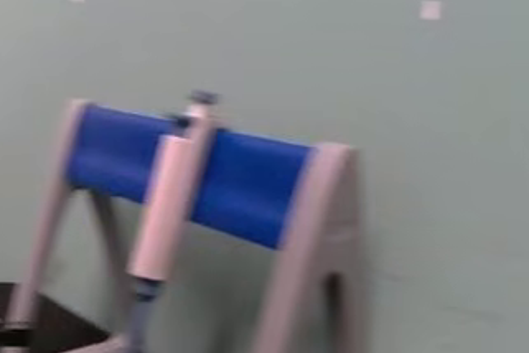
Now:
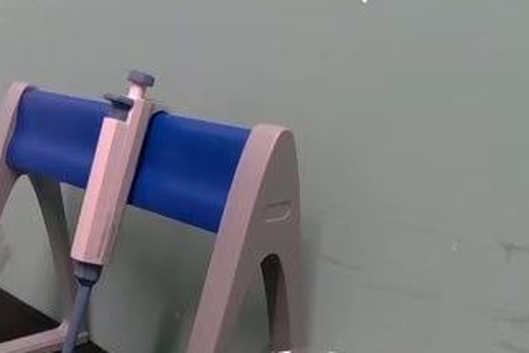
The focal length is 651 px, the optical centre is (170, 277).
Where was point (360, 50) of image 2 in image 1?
[425, 67]
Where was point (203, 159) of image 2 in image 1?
[266, 176]
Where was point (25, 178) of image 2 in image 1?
[80, 193]
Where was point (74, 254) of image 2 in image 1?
[133, 270]
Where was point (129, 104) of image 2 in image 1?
[193, 122]
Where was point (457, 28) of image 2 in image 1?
[528, 45]
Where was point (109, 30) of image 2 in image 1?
[167, 47]
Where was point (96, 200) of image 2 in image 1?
[155, 216]
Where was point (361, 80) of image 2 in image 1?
[426, 96]
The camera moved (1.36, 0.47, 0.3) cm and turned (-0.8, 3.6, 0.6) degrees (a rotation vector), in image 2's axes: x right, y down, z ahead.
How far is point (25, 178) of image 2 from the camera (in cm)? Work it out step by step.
Same point in image 1: (80, 193)
Lens distortion: small
Without the rotation = (80, 193) rotated by (0.8, -3.6, -0.6) degrees = (37, 184)
Shift in x = 37 − 25 = 12 px
Pixels from centre = 37 − 170 = -133 px
Depth = (focal length × move right − pixels from centre × move ahead) ÷ shift = (651 × 1.36 − (-133) × 0.3) ÷ 12 = (885.36 − (-39.9)) ÷ 12 = 925.26 ÷ 12 = 77.1 cm
